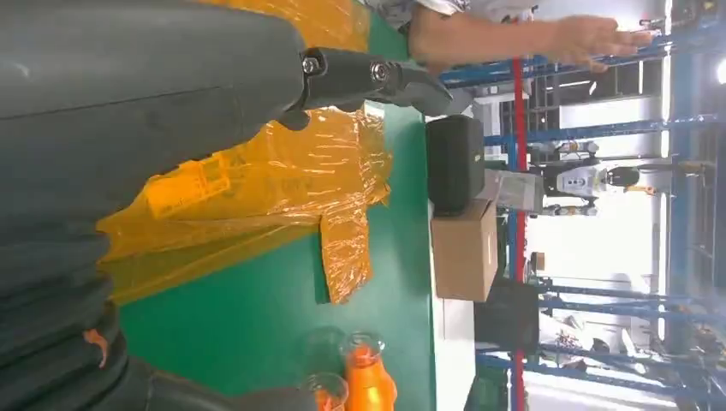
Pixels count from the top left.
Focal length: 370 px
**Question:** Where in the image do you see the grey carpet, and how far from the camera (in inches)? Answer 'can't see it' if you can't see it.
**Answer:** can't see it

**Question:** So how far away from us is the cardboard box in this picture (inches)? Answer 'can't see it' if you can't see it.
**Answer:** ~33.8 inches

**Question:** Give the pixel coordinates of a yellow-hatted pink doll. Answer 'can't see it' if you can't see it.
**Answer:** can't see it

